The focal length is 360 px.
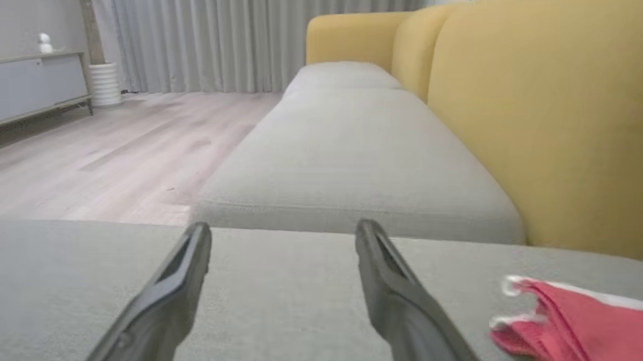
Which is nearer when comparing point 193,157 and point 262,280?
point 262,280

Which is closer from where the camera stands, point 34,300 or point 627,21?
point 34,300

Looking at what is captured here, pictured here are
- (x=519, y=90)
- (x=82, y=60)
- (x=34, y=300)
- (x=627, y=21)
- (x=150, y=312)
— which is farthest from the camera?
(x=82, y=60)

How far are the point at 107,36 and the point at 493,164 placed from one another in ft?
12.48

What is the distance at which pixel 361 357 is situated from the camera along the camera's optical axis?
9.86 inches

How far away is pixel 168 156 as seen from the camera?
1827 mm

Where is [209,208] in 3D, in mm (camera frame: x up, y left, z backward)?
(-47, 191, -594)

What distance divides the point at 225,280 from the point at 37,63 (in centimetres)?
272.6

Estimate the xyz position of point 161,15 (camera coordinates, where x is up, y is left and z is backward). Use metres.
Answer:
(1.652, 1.596, -3.526)

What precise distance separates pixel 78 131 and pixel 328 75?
5.787 feet

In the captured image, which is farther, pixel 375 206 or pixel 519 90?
pixel 519 90

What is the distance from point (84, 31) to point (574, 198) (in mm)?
3791

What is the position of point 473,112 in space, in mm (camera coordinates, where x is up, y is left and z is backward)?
(171, -380, -974)

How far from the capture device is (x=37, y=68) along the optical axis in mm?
2192

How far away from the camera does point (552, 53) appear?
0.63 metres

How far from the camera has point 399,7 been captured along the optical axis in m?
3.43

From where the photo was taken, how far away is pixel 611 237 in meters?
0.52

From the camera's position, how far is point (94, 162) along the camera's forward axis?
173.5 centimetres

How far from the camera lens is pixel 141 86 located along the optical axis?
148.89 inches

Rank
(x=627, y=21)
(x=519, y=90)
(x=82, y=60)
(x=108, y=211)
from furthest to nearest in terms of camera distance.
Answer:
(x=82, y=60)
(x=108, y=211)
(x=519, y=90)
(x=627, y=21)

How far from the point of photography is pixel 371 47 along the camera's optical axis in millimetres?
2704

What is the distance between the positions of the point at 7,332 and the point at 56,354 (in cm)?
5.9

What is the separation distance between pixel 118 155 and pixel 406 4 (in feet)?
9.26
